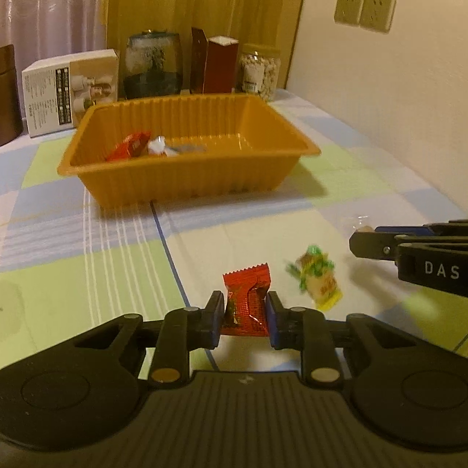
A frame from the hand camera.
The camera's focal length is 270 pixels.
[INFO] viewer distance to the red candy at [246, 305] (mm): 148
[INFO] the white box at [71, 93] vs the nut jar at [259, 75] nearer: white box
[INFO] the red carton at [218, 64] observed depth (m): 0.488
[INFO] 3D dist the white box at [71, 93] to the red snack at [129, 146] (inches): 8.3
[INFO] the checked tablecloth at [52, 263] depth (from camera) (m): 0.204
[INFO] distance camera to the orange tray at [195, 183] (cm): 28.0
